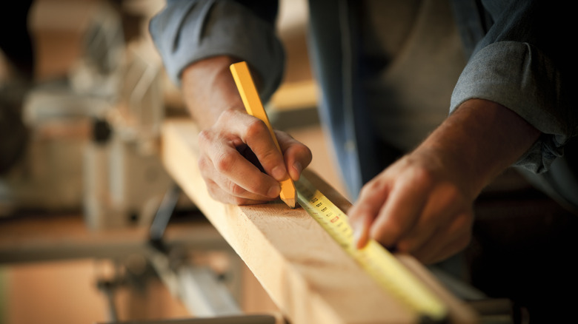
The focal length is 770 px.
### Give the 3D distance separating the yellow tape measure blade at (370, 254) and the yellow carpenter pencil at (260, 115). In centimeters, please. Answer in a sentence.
I'd say 20.6 cm.

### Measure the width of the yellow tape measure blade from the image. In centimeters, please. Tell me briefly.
About 2.1 cm.

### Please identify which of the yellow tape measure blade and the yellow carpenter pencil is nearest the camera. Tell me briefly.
The yellow tape measure blade, it seems.

